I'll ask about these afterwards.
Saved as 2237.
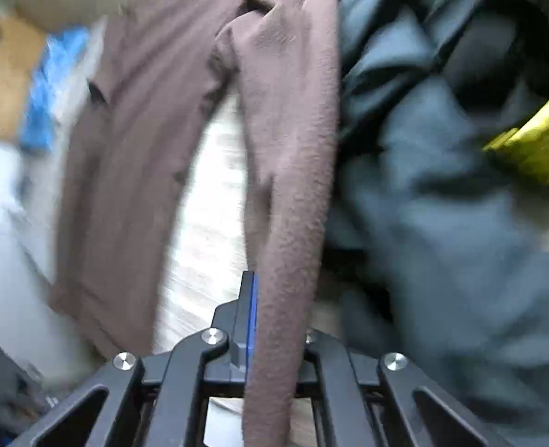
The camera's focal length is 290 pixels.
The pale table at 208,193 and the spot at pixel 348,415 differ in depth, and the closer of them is the spot at pixel 348,415.
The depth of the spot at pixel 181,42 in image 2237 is 10.0 inches.
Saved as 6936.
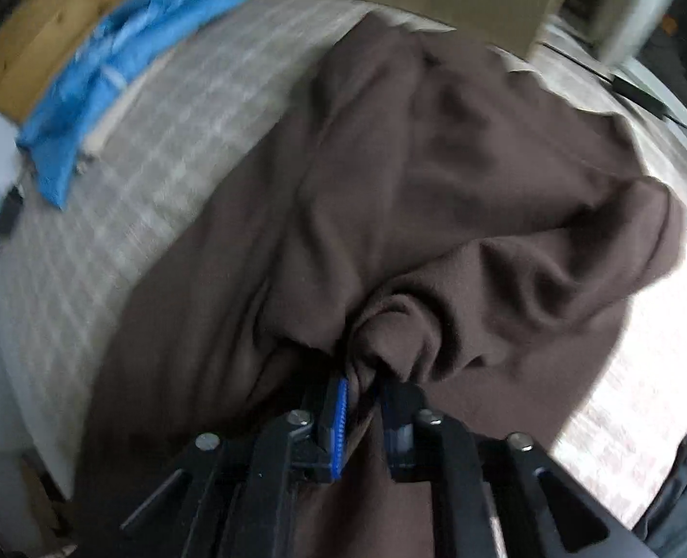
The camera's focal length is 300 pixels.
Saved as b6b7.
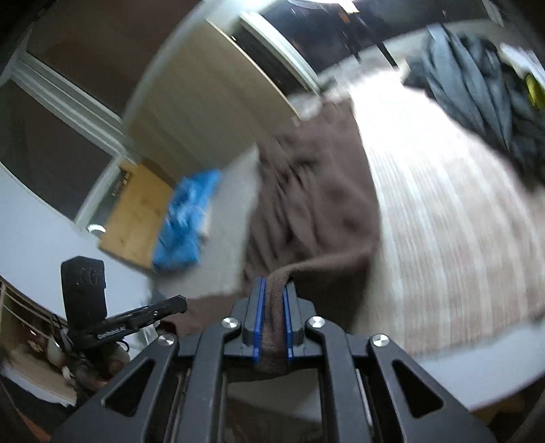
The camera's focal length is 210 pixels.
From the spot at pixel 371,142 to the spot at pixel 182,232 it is 20.1 inches.
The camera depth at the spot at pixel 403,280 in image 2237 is 4.3 inches.
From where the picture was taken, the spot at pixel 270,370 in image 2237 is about 2.7 inches away.
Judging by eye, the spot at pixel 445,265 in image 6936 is 4.3 inches from the camera.
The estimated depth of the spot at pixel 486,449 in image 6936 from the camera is 2.5 inches.
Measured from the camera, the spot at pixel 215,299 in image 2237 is 7.8 inches away.
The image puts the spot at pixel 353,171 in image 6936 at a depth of 5.0 inches.
